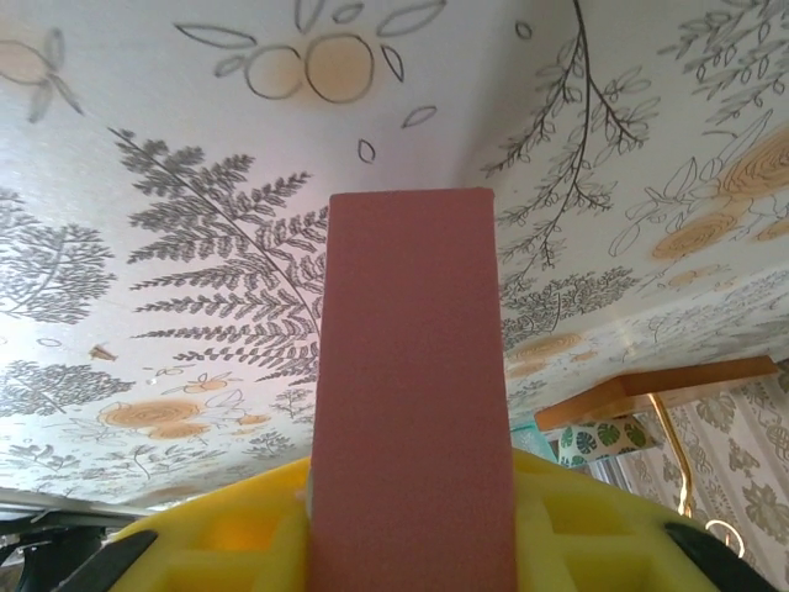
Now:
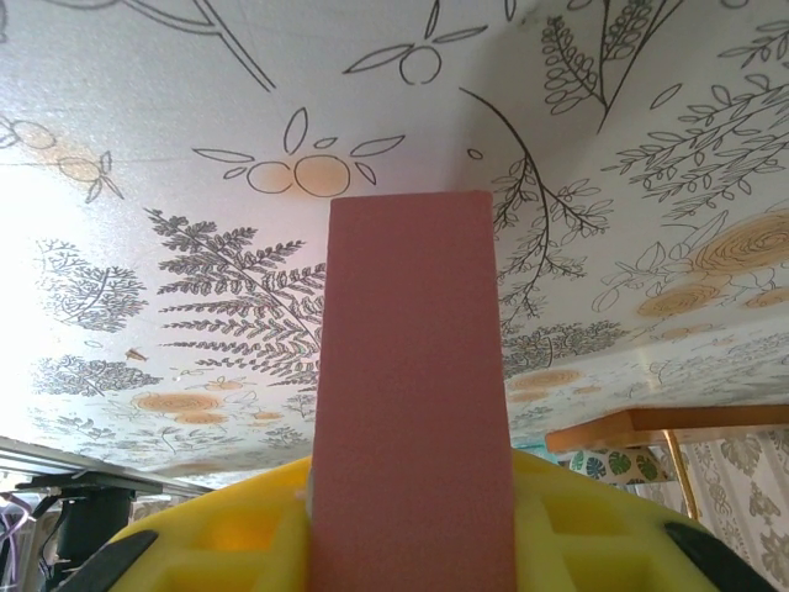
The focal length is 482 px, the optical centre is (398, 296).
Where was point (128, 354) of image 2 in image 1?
[93, 353]
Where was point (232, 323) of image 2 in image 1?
[218, 300]
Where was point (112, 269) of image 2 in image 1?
[70, 229]
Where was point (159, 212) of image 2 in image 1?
[130, 135]
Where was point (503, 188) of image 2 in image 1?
[547, 83]
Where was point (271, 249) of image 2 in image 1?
[270, 188]
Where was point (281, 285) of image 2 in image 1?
[279, 241]
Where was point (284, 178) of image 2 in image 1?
[292, 73]
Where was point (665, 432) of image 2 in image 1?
[651, 397]
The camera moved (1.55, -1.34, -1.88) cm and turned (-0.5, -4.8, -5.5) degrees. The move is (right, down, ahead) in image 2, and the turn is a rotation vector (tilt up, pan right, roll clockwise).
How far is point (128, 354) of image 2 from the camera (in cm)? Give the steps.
In image 1: (93, 353)
Lens distortion: small
Corrected for the turn = (93, 353) rotated by (0.5, 4.8, 5.5) degrees = (143, 320)
Disparity in y = 320 − 354 = -34 px
Pixels from centre = 320 − 296 = 24 px
Depth = (focal length × move down − pixels from centre × move ahead) / disparity = (482 × (-1.34) − 24 × (-1.88)) / (-34) = (-645.88 − (-45.12)) / (-34) = -600.76 / (-34) = 17.7 cm
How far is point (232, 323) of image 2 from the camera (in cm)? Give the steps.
In image 1: (218, 300)
Lens distortion: small
Corrected for the turn = (218, 300) rotated by (0.5, 4.8, 5.5) degrees = (263, 281)
Disparity in y = 281 − 323 = -42 px
Pixels from centre = 281 − 296 = -15 px
Depth = (focal length × move down − pixels from centre × move ahead) / disparity = (482 × (-1.34) − (-15) × (-1.88)) / (-42) = (-645.88 − 28.2) / (-42) = -674.08 / (-42) = 16.0 cm
